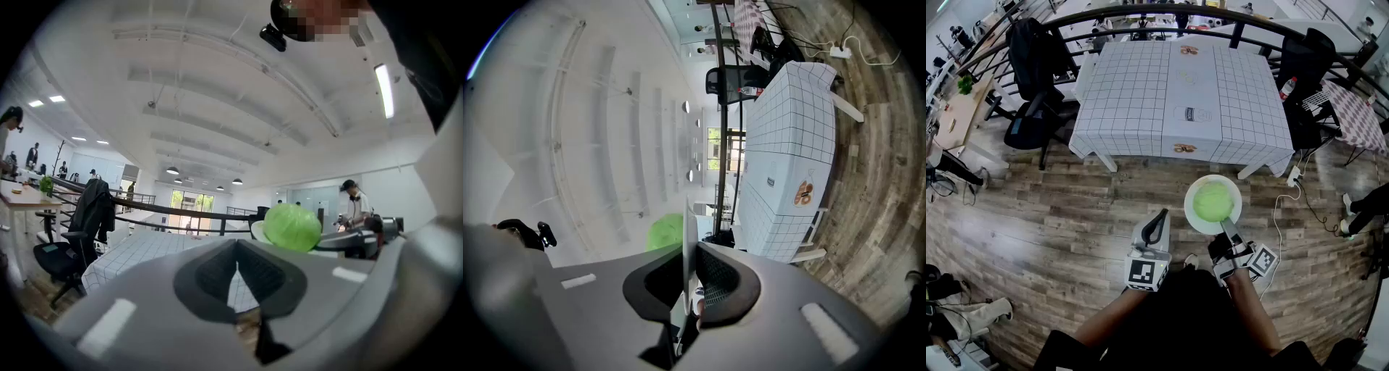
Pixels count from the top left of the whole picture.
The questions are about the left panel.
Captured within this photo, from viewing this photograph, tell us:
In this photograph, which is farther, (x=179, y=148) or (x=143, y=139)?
(x=179, y=148)

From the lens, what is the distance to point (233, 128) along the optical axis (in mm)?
3508

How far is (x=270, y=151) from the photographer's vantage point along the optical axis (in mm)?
4432

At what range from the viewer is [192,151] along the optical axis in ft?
15.938

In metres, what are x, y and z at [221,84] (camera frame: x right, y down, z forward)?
(-0.281, -2.292, 1.960)

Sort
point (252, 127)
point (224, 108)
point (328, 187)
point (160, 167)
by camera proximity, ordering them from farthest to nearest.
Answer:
point (160, 167), point (328, 187), point (252, 127), point (224, 108)

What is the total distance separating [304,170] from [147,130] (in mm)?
6202

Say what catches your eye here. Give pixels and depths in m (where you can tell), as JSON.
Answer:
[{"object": "cabbage", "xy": [292, 227]}, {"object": "grid-cloth table", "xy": [147, 250], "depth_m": 0.556}]

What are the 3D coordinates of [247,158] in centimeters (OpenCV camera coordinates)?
(69.0, -138.4, 538.0)

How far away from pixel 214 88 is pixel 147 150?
12.894 ft

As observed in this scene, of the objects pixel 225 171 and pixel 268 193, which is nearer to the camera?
pixel 268 193

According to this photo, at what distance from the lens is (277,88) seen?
72.68 inches

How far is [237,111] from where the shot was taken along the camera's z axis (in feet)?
8.993

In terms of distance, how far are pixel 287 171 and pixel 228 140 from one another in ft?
8.818

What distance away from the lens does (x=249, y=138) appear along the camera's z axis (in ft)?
13.013

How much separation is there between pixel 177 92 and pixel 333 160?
15.623 ft

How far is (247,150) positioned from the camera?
15.368 ft

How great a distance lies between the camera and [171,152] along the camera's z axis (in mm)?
4827
